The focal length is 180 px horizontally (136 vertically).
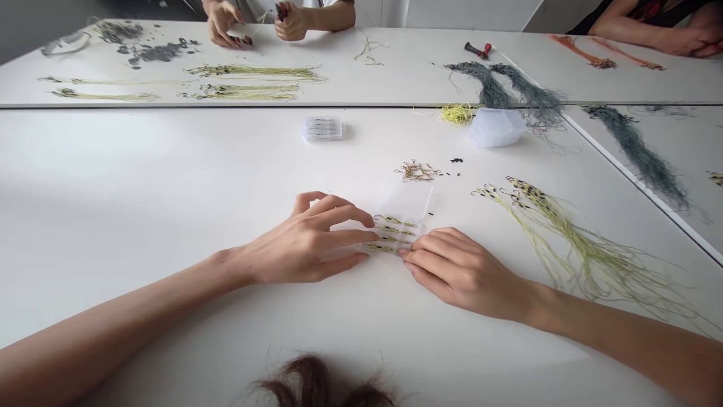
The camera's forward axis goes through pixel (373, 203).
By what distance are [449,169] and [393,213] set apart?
0.15 metres

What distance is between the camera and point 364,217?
0.665 ft

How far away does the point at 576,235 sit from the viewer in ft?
0.82

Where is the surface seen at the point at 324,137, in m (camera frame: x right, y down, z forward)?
(-0.083, -0.149, 0.304)

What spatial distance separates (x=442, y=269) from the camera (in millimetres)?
157

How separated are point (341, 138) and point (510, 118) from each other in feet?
0.94

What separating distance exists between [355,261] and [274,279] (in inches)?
3.04

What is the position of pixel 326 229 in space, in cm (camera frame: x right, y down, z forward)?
(-4.6, 3.4, 17.5)

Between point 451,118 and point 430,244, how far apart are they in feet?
1.14

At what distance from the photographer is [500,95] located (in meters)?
0.39

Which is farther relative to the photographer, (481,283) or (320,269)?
(320,269)

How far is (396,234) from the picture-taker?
23.1 cm

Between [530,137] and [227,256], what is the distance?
0.54 metres

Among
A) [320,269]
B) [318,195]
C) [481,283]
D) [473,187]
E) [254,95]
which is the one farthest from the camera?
[254,95]

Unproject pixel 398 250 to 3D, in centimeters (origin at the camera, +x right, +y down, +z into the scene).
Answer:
(3.1, 7.6, 21.6)

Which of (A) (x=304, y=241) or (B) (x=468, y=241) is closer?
(A) (x=304, y=241)

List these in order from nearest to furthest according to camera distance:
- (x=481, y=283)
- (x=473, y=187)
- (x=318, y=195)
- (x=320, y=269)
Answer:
(x=481, y=283) < (x=320, y=269) < (x=318, y=195) < (x=473, y=187)

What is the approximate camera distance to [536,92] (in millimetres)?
403

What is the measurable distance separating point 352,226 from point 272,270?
0.10 metres

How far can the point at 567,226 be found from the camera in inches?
10.02

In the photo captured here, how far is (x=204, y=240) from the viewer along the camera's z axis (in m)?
0.64

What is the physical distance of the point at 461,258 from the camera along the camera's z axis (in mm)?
162

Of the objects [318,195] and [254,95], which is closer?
[318,195]
